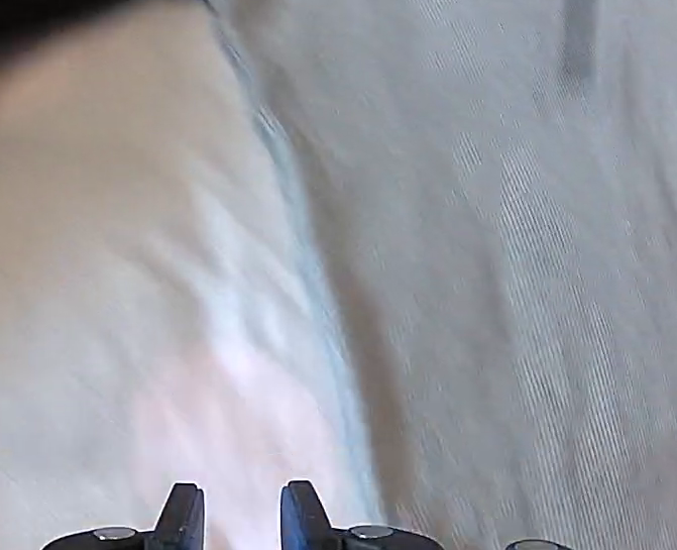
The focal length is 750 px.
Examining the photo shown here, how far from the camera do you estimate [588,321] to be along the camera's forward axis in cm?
30.0

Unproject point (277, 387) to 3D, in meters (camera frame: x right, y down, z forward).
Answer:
(-0.020, 0.038, 0.255)

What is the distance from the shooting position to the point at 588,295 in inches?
12.02

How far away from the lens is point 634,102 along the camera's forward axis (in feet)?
1.181

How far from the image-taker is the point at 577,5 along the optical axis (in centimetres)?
37.7

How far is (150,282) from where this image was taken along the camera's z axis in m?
0.257

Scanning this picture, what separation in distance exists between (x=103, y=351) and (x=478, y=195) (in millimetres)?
162

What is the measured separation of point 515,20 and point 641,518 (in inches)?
9.40

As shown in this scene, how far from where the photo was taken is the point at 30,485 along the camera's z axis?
220 millimetres

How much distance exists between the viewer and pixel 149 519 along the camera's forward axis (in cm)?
22.7

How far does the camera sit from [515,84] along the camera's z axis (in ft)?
1.110

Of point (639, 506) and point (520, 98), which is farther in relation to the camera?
point (520, 98)

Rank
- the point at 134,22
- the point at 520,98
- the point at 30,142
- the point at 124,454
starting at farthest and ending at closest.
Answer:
1. the point at 520,98
2. the point at 134,22
3. the point at 30,142
4. the point at 124,454

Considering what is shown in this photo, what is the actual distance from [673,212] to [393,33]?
0.514 ft

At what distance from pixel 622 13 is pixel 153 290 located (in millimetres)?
303

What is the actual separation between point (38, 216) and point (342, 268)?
4.40 inches

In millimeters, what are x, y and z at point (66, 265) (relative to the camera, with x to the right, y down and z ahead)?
(-95, -4, 251)

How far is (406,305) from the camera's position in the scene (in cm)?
27.7

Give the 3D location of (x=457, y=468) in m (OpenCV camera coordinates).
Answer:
(0.043, 0.068, 0.261)

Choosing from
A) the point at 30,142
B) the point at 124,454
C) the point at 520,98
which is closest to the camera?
the point at 124,454

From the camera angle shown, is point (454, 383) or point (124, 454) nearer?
point (124, 454)

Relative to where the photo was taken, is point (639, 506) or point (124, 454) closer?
point (124, 454)

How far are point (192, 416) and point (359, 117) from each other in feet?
0.457
